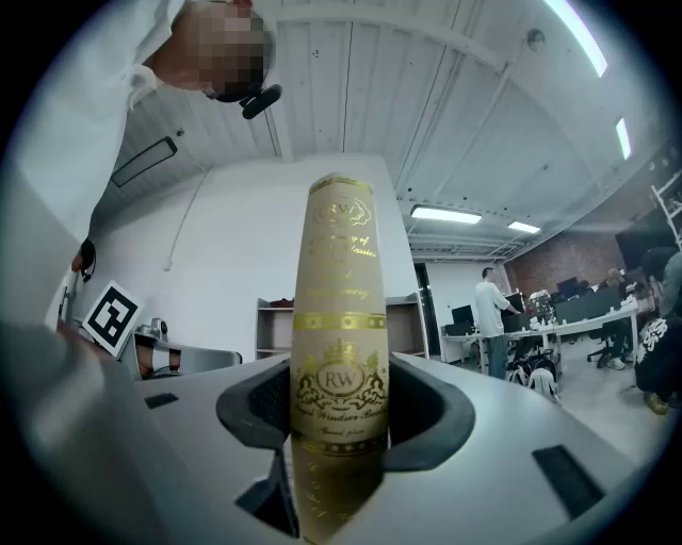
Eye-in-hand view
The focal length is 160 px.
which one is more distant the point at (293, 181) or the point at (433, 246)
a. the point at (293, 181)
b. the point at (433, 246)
b.
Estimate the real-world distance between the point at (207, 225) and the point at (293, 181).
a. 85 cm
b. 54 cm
a.
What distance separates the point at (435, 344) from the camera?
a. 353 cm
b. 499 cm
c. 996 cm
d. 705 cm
a.
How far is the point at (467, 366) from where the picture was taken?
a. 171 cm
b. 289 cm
b.
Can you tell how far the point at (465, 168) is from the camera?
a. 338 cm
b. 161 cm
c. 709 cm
b.
